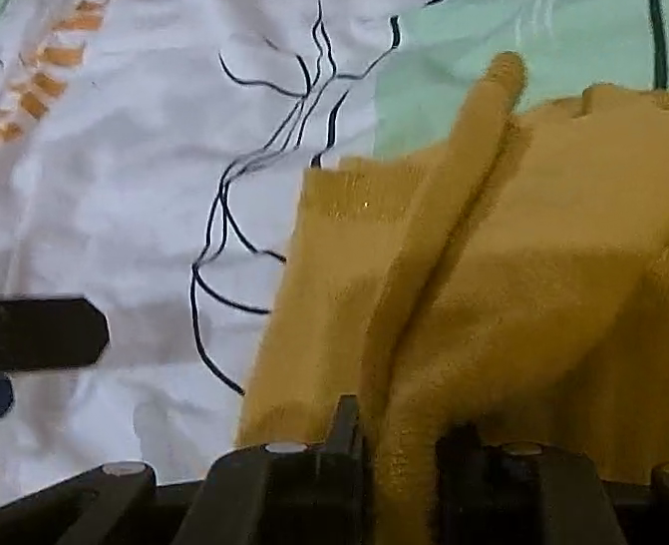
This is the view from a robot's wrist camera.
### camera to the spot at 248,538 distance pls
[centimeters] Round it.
The spot at 248,538 sits about 7 cm away.

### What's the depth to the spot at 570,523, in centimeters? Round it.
Estimated at 7 cm.

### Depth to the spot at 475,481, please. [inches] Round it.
Somewhere near 4 in.

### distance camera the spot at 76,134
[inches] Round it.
16 in from the camera.

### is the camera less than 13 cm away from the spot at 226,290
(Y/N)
N

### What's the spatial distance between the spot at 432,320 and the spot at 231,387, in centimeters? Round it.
The distance is about 11 cm.

